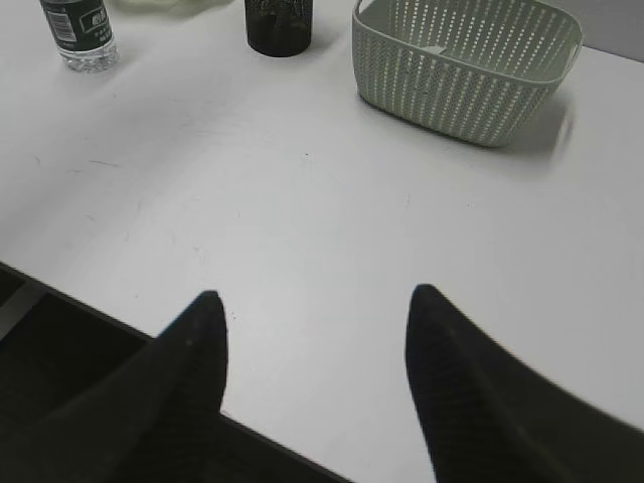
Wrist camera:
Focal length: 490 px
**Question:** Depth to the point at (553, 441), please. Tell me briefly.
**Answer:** The depth is 6.3 centimeters.

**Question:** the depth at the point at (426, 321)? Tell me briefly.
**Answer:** Close to 10.4 centimeters.

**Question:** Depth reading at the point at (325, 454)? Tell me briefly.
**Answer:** Close to 31.3 centimeters.

